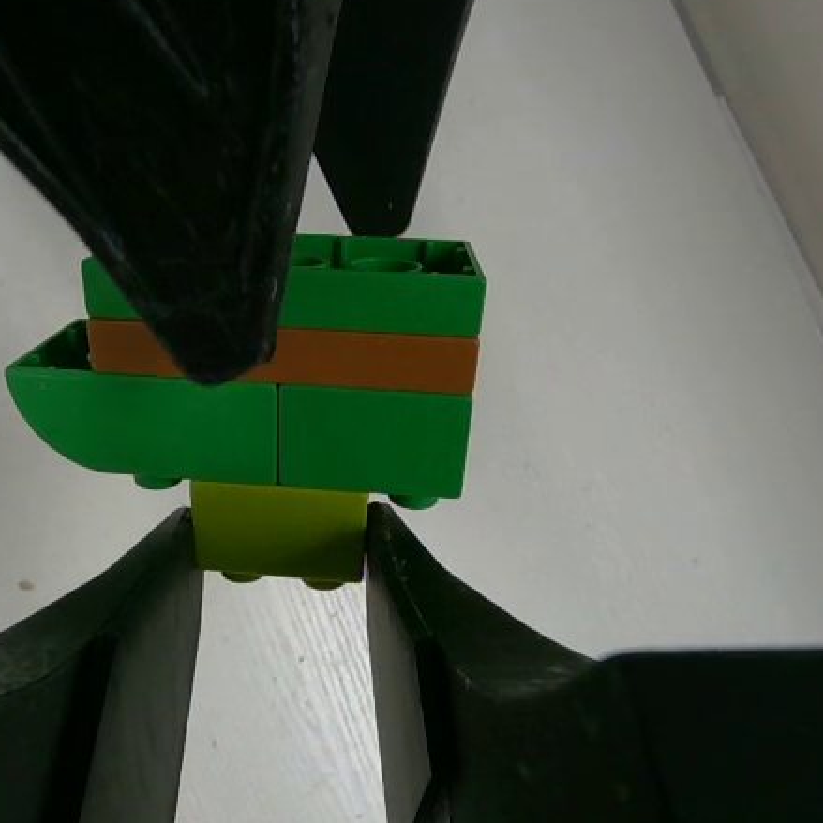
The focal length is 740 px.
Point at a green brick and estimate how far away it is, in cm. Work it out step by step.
Pixel: (379, 441)
Opposite edges: (281, 436), (466, 448)
Size in the image = √((466 − 281)² + (448 − 436)²) = 185 px
Actual size ≈ 3.1 cm
Depth = focal length × actual size ÷ size in the image = 740 × 3.1 ÷ 185 = 12.4 cm
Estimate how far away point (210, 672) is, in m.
0.33
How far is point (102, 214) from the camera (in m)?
0.09
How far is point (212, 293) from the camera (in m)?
0.10
